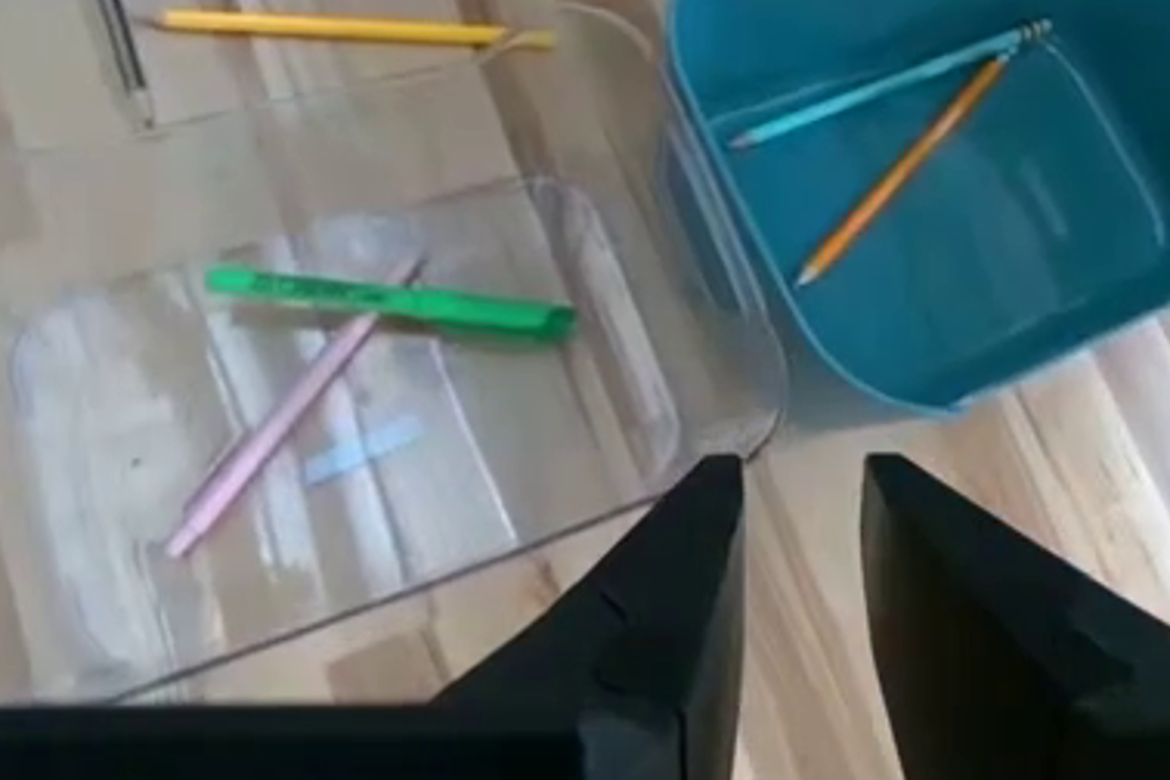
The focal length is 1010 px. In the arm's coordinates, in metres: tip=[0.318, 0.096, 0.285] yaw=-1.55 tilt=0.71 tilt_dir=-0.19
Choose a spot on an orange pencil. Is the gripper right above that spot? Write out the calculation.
Orange pencil: at (902, 171)
Going straight down, the gripper lands at: (606, 620)
Gap right in the picture ~ 0.131 m
Gap up in the picture ~ 0.207 m
Picture right, in the arm's axes = (cos(yaw), sin(yaw)) = (cos(-1.55), sin(-1.55)) = (0.021, -1.000)
Picture up, in the arm's axes = (-sin(yaw), cos(yaw)) = (1.000, 0.021)
Move = gap right * picture right + gap up * picture up = 0.131 * (0.021, -1.000) + 0.207 * (1.000, 0.021) = (0.210, -0.127) m
Target = tip + move = (0.318, 0.096) + (0.210, -0.127) = (0.528, -0.031) m
Distance to move = sqrt(0.210**2 + (-0.127)**2) = 0.245 m
Lined up (within 0.02 m)? 0.245 >= 0.02, so no
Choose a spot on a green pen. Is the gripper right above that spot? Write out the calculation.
Green pen: at (391, 304)
Going straight down, the gripper lands at: (606, 620)
Gap right in the picture ~ -0.091 m
Gap up in the picture ~ 0.119 m
Picture right, in the arm's axes = (cos(yaw), sin(yaw)) = (cos(-1.55), sin(-1.55)) = (0.021, -1.000)
Picture up, in the arm's axes = (-sin(yaw), cos(yaw)) = (1.000, 0.021)
Move = gap right * picture right + gap up * picture up = -0.091 * (0.021, -1.000) + 0.119 * (1.000, 0.021) = (0.117, 0.093) m
Target = tip + move = (0.318, 0.096) + (0.117, 0.093) = (0.435, 0.189) m
Distance to move = sqrt(0.117**2 + 0.093**2) = 0.149 m
Lined up (within 0.02 m)? 0.149 >= 0.02, so no
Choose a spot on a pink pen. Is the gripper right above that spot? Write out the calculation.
Pink pen: at (273, 431)
Going straight down, the gripper lands at: (606, 620)
Gap right in the picture ~ -0.129 m
Gap up in the picture ~ 0.066 m
Picture right, in the arm's axes = (cos(yaw), sin(yaw)) = (cos(-1.55), sin(-1.55)) = (0.021, -1.000)
Picture up, in the arm's axes = (-sin(yaw), cos(yaw)) = (1.000, 0.021)
Move = gap right * picture right + gap up * picture up = -0.129 * (0.021, -1.000) + 0.066 * (1.000, 0.021) = (0.063, 0.130) m
Target = tip + move = (0.318, 0.096) + (0.063, 0.130) = (0.381, 0.226) m
Distance to move = sqrt(0.063**2 + 0.130**2) = 0.144 m
Lined up (within 0.02 m)? 0.144 >= 0.02, so no
